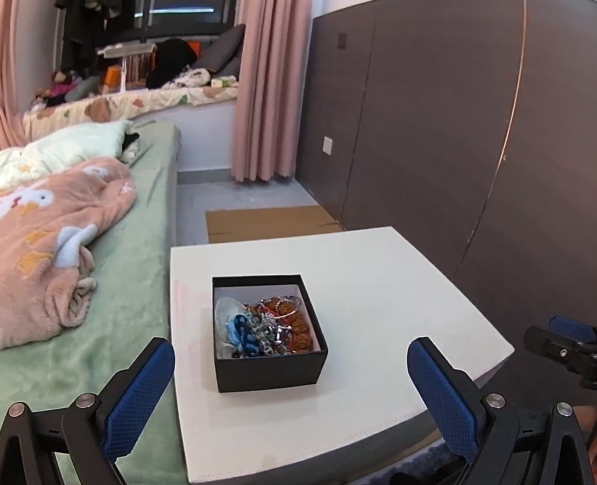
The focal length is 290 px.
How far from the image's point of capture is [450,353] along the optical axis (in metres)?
0.315

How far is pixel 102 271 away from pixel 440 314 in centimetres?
52.1

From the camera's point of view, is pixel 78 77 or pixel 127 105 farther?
pixel 78 77

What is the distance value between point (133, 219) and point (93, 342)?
12.62 inches

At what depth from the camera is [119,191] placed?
0.576 meters

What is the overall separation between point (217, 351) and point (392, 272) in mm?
321

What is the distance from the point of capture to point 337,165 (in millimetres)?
1460

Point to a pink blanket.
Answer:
(8, 254)

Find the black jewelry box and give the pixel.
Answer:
(271, 368)

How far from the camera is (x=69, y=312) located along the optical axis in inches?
10.61

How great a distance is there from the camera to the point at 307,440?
21.5 centimetres

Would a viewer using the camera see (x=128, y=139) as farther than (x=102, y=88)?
No

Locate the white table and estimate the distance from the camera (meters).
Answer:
[380,287], 0.423 meters

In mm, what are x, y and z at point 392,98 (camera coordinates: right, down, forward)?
(375, -573, 992)

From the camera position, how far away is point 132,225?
0.501 metres

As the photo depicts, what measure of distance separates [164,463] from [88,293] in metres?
0.263

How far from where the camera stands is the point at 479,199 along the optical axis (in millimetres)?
706

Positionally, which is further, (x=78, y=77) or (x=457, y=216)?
(x=78, y=77)

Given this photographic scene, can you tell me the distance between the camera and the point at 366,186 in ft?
4.080

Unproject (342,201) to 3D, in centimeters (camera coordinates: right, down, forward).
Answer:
(22.9, -21.3, 145.7)
